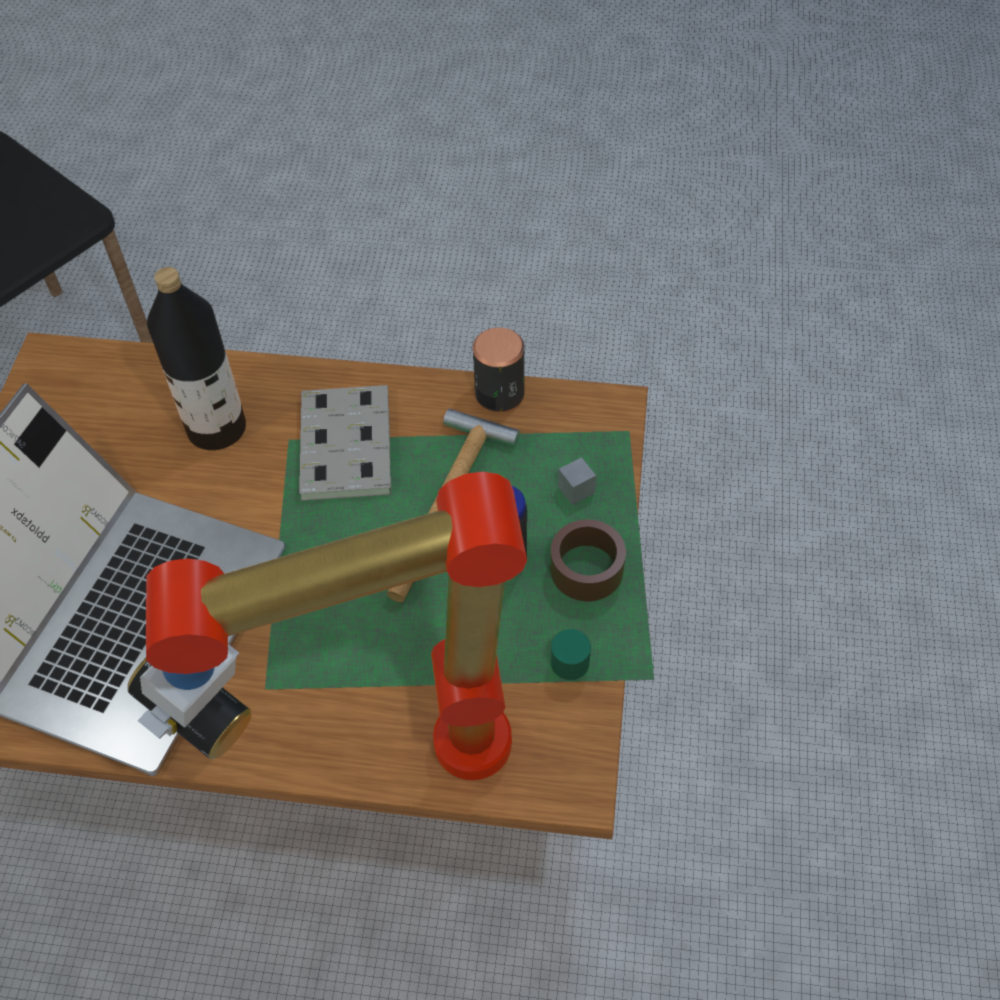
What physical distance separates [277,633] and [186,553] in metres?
0.179

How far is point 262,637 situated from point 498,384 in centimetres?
48.7

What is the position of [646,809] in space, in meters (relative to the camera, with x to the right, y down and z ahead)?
(0.258, 0.546, 2.196)

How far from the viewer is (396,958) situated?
2058 mm

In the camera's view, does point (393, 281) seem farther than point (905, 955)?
Yes

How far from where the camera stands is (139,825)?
219.4 centimetres

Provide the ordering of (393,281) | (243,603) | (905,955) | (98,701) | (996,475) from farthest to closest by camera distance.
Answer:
(393,281), (996,475), (905,955), (98,701), (243,603)

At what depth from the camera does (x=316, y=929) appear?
2087 mm

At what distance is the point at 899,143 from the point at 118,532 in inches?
91.92

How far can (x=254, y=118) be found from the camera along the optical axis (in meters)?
3.276

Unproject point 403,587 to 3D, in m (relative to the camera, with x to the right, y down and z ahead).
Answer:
(-0.127, 0.116, 1.645)

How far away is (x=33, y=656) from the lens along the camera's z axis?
160.8 centimetres

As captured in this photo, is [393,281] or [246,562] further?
[393,281]

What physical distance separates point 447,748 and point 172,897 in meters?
0.876

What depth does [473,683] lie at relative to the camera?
1.342m

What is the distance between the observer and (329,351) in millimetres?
2813

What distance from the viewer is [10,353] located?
2824 millimetres
